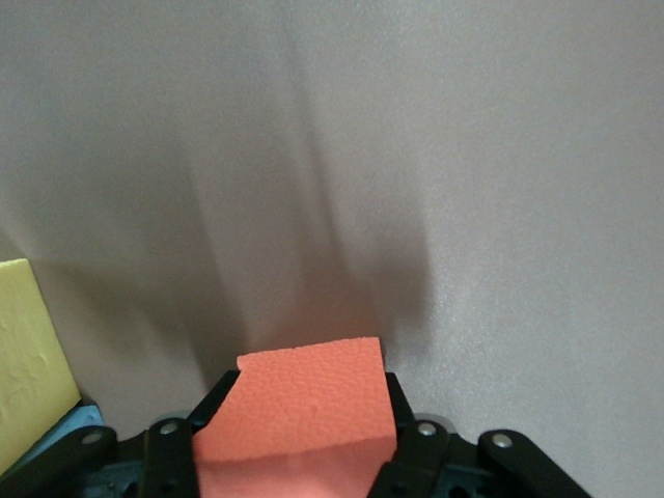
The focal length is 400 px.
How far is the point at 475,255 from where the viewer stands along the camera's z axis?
14.7 cm

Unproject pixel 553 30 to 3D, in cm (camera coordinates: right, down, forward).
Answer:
(7.0, -7.1, 12.8)

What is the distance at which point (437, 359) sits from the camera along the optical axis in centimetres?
15.7

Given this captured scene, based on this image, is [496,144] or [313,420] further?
[496,144]

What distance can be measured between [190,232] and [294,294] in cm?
4.4

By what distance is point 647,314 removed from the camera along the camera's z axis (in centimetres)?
15.1

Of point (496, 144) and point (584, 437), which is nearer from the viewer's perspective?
point (496, 144)

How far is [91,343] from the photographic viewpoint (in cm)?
15.8

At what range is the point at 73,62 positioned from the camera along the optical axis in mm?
132

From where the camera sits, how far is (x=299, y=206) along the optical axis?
0.143 metres

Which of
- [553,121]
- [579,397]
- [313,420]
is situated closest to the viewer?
[313,420]

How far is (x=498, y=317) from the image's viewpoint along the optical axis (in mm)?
153

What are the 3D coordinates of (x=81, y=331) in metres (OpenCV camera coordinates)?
(-0.100, 0.031, 0.157)

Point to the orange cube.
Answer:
(300, 420)

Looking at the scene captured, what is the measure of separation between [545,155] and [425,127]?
42 millimetres

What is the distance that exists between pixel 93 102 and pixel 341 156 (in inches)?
3.39

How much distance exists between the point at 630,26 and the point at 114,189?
0.590 ft

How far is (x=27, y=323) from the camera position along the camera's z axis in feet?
0.478
